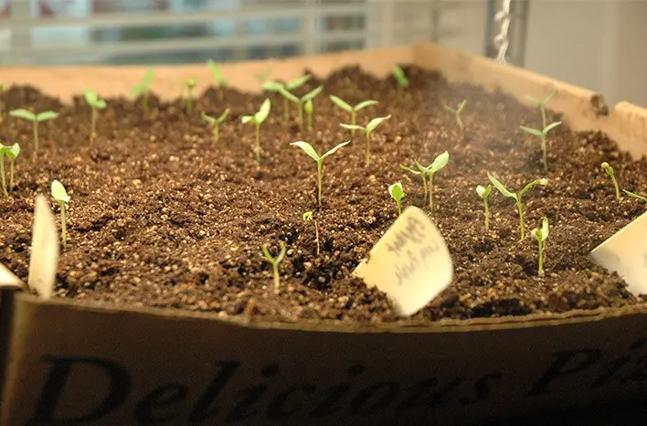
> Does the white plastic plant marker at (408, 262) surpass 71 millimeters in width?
no
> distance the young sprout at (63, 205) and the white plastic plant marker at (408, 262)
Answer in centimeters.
about 18.5 centimeters
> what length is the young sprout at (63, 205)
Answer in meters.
about 0.034 meters
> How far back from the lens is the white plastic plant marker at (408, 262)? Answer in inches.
about 19.5 inches
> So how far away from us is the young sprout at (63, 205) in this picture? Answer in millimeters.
about 555 millimeters
